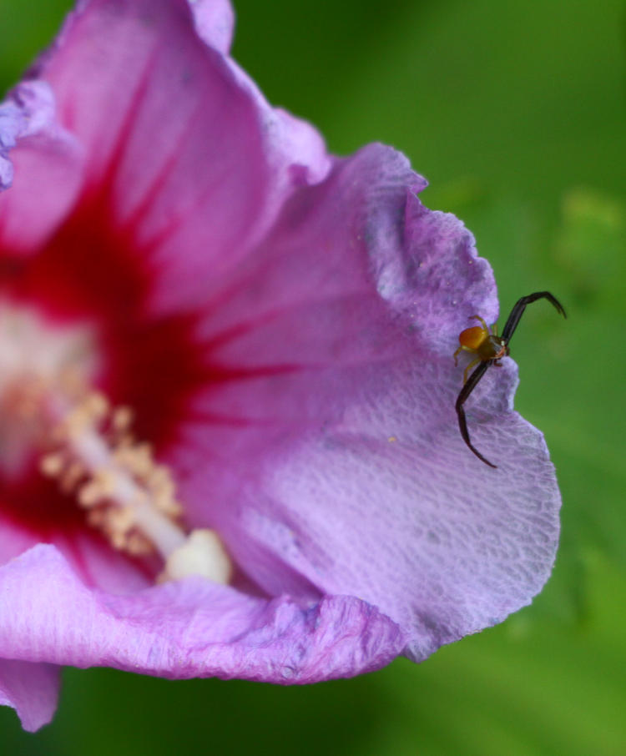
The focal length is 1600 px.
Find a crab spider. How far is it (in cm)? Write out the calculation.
Pixel: (491, 353)
Opposite edges: (461, 435), (536, 291)
Apparent span = √((536 - 461)² + (435 - 291)²) = 162 px
Actual span ≈ 1.3 cm
Depth = focal length × actual span / apparent span = 1600 × 1.3 / 162 = 12.8 cm
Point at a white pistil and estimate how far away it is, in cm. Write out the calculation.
Pixel: (129, 491)
Opposite edges: (49, 403), (216, 582)
Apparent span = √((216 - 49)² + (582 - 403)²) = 245 px
Actual span ≈ 2.6 cm
Depth = focal length × actual span / apparent span = 1600 × 2.6 / 245 = 17.0 cm
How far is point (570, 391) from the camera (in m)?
0.179
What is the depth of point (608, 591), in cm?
20.3
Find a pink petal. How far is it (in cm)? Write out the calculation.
Pixel: (371, 417)
Opposite edges: (309, 192), (434, 647)
Apparent span = √((434 - 309)² + (647 - 192)²) = 472 px
Actual span ≈ 4.3 cm
Depth = focal length × actual span / apparent span = 1600 × 4.3 / 472 = 14.6 cm
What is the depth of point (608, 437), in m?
0.175
